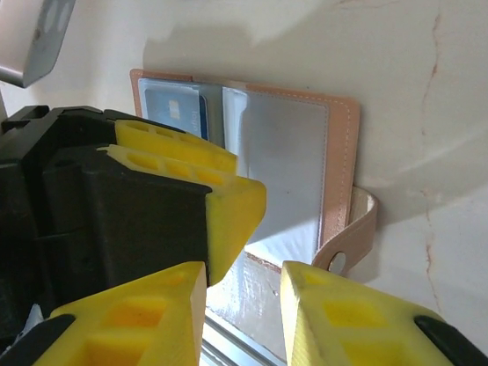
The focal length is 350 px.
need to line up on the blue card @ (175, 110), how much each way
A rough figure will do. Left 4 cm, up 1 cm
